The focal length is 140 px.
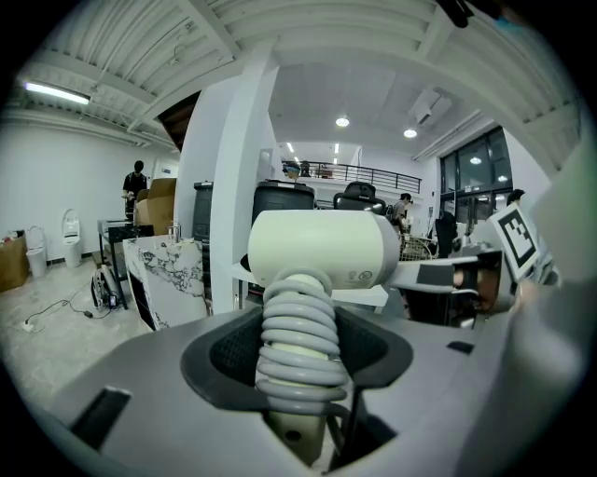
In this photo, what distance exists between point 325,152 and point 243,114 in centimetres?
643.5

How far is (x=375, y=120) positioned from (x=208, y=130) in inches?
233.26

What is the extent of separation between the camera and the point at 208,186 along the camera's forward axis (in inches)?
49.53

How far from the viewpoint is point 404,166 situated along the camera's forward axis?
529.1cm

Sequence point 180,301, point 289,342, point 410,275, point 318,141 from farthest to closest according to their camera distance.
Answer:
1. point 318,141
2. point 180,301
3. point 410,275
4. point 289,342

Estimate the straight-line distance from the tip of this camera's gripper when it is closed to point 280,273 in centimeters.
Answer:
3.3

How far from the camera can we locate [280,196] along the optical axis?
1156 mm

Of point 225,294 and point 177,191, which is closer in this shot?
point 225,294

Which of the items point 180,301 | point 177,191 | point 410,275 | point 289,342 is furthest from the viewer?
point 177,191

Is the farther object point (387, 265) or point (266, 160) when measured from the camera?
point (266, 160)

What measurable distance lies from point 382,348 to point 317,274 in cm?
6.8

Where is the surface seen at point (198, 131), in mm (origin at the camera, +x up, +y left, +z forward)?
(1281, 1203, 1231)

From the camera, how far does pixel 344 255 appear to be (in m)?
0.112

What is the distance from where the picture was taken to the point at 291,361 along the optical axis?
0.068 metres

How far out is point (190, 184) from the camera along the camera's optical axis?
4.464 ft

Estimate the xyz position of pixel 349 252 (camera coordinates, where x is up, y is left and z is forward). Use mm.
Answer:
(-12, -42, 111)

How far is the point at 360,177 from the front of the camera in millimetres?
6073

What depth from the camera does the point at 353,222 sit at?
0.385 feet

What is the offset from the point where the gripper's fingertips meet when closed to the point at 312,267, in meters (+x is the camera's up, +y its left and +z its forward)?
(0.029, -0.004, 0.002)

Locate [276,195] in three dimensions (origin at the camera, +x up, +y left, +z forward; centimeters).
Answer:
(36.4, 18.5, 115.3)

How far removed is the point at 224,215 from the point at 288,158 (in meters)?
6.880

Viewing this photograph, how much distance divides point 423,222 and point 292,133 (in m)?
7.167

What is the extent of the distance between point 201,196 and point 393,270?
1.694 m

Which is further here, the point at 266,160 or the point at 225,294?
the point at 266,160

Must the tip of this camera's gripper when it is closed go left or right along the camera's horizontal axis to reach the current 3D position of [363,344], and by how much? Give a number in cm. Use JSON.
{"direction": "right", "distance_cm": 3.2}

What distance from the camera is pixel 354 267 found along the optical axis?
112 mm

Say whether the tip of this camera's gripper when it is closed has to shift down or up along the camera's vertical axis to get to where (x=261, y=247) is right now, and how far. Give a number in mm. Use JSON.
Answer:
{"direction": "up", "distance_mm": 46}
